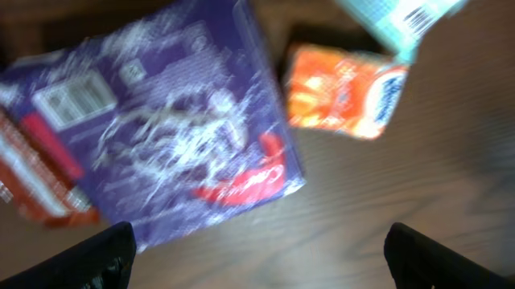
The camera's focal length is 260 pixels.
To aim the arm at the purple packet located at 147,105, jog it 54 millimetres to the left and 33 millimetres up.
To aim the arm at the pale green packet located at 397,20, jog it 85 millimetres to the right and 71 millimetres up.
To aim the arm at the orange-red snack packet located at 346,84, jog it 56 millimetres to the right and 34 millimetres up.
